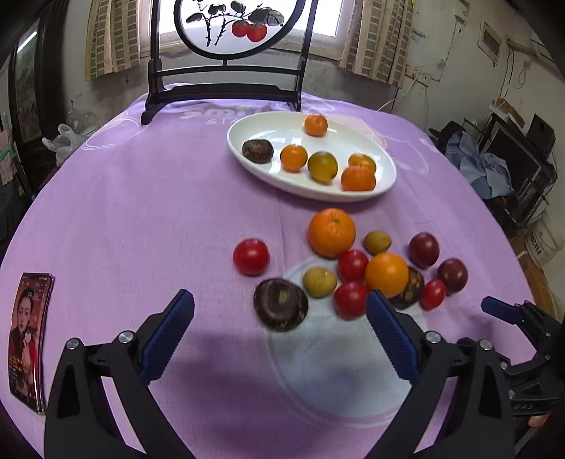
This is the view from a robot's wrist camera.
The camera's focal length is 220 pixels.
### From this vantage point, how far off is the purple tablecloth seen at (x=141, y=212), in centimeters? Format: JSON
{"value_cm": 20.9}

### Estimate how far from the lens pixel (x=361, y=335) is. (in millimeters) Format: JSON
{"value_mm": 158}

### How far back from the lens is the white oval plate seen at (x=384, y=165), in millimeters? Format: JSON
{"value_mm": 304}

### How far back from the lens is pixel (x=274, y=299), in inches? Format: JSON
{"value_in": 6.0}

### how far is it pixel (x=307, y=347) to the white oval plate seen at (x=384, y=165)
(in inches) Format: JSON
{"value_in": 11.3}

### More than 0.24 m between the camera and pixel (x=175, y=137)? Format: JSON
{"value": true}

